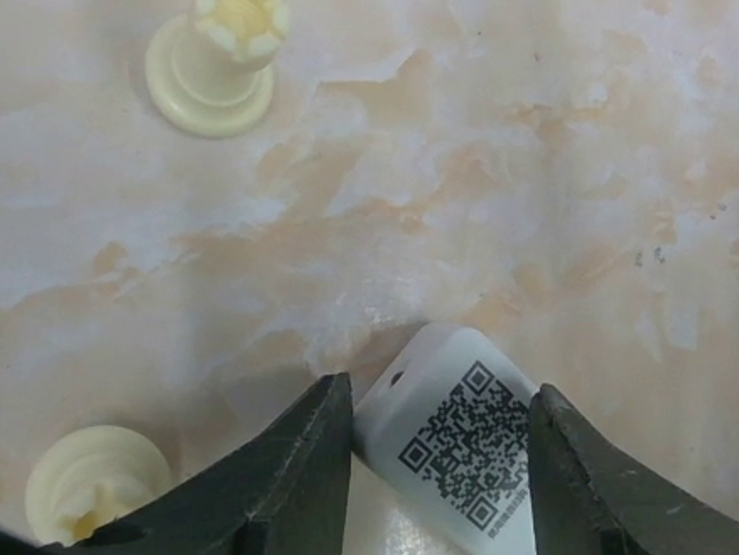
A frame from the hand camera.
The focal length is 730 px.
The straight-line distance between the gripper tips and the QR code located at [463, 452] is 0.011 m.
